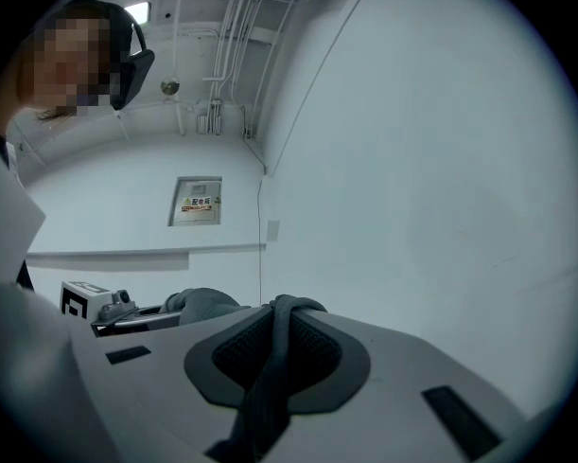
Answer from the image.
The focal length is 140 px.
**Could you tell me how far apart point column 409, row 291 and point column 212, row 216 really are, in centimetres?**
Approx. 141 centimetres.

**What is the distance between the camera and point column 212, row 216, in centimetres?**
Approx. 121 centimetres.

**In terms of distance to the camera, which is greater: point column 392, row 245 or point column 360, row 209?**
Point column 360, row 209.

